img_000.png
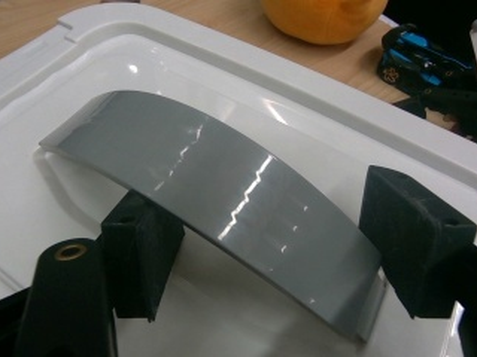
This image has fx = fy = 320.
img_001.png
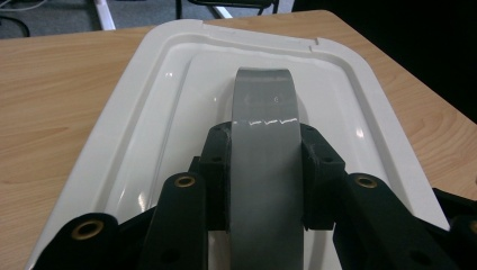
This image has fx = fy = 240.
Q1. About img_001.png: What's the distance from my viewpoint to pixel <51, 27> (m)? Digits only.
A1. 1.345

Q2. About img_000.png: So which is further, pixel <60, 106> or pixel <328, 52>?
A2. pixel <328, 52>

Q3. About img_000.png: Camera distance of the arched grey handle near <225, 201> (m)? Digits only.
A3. 0.079

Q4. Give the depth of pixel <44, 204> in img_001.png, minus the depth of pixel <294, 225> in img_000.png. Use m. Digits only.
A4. 0.141

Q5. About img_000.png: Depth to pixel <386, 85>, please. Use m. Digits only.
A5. 0.344

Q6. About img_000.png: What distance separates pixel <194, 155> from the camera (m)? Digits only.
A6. 0.085

